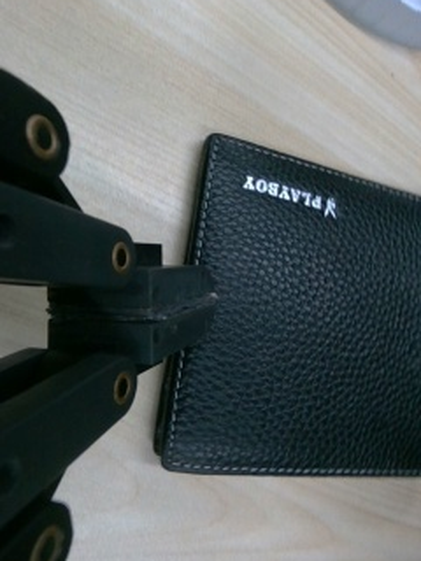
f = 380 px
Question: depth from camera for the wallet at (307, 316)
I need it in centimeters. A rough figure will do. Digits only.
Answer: 12

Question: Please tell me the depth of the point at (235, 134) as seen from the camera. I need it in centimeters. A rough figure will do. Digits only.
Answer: 13

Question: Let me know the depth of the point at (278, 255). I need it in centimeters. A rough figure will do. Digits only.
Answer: 12

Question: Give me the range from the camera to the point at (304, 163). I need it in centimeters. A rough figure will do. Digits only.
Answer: 12

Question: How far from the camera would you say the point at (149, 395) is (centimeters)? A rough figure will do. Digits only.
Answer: 11

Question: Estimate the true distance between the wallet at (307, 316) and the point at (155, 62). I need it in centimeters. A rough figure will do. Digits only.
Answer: 9

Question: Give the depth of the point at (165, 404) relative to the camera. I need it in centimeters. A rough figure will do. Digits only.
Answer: 11

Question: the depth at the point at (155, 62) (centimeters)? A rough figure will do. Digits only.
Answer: 12

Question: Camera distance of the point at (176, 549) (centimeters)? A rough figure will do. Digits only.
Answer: 12

